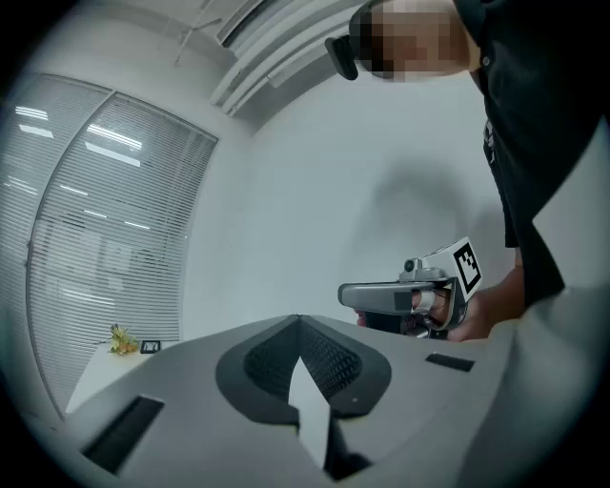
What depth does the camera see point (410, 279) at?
174 millimetres
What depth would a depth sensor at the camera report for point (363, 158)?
568 millimetres
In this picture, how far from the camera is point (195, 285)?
835 millimetres
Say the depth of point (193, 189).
875 millimetres
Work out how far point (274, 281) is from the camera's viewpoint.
733 millimetres
